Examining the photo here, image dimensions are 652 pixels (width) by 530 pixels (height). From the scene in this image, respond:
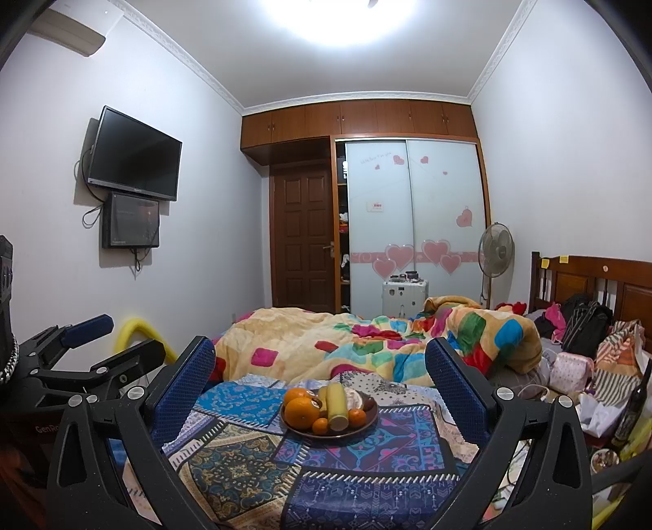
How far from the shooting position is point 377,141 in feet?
7.320

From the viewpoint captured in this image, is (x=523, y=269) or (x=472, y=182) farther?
(x=472, y=182)

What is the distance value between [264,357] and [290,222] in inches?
94.76

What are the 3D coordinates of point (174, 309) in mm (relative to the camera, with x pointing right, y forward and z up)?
(-1011, 1553, -271)

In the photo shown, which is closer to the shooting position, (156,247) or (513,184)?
(156,247)

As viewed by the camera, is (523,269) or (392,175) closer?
(523,269)

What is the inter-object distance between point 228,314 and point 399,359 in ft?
6.230

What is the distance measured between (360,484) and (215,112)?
2.655 meters

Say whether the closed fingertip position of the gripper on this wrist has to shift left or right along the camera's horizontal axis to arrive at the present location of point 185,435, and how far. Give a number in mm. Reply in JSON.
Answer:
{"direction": "left", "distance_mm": 251}

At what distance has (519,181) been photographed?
4.586ft

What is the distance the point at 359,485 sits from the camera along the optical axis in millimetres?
255

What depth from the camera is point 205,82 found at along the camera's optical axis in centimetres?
165.6

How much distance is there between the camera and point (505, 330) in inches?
23.89

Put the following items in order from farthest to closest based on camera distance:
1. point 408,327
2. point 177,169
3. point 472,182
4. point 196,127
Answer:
point 472,182 > point 196,127 > point 177,169 > point 408,327

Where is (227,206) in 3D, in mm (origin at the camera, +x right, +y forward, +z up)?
(-888, 2289, 622)

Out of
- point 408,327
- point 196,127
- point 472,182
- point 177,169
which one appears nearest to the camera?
point 408,327

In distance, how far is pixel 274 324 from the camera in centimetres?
105.4

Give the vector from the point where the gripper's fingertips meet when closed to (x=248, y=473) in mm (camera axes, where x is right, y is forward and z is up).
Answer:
(-107, 148, -270)

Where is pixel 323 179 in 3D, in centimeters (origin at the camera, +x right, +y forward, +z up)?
(5.8, 293.9, 111.2)

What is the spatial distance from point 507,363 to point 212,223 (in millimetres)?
2230

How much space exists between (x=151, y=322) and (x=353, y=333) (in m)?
1.227

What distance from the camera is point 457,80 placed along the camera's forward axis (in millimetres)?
1642

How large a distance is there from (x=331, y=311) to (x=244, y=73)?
9.017ft

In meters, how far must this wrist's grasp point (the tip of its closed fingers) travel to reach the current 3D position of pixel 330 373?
0.650

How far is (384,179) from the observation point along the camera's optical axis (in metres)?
2.254

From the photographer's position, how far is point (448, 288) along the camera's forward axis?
7.080 feet

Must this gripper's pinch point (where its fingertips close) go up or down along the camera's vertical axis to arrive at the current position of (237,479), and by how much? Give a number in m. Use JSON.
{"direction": "down", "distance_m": 0.270}
